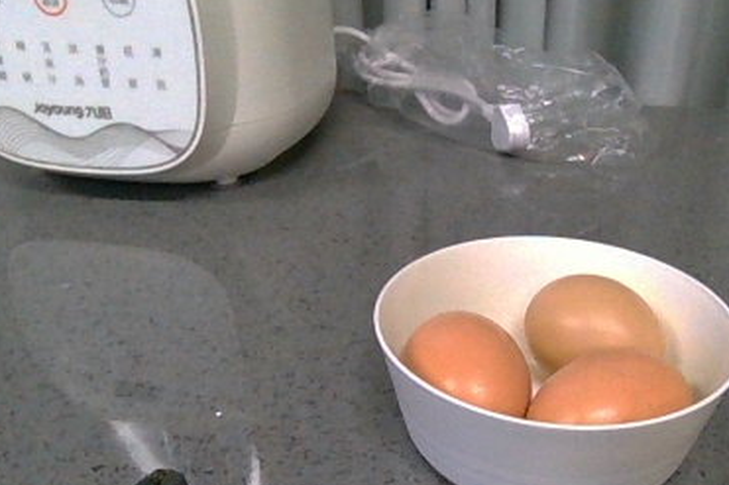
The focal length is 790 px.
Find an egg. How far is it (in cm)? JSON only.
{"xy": [458, 350], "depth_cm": 24.8}
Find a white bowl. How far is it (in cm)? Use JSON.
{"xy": [515, 462], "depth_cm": 22.0}
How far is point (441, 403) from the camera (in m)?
0.22
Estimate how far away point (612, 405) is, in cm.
22.4
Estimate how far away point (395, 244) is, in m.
0.41
